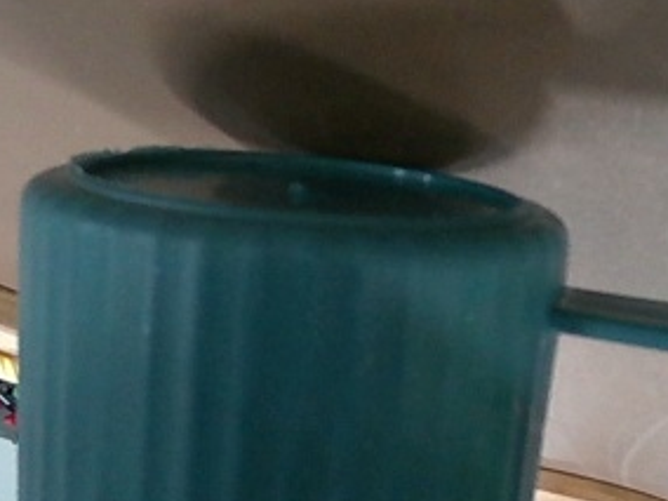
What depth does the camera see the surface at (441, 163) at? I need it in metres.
Approx. 0.153 metres.
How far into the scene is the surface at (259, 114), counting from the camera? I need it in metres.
Approx. 0.153 metres.
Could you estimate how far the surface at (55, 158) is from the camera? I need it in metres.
Approx. 0.203 metres.
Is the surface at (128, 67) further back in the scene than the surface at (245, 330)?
Yes.
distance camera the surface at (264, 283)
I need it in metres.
Approx. 0.098 metres.
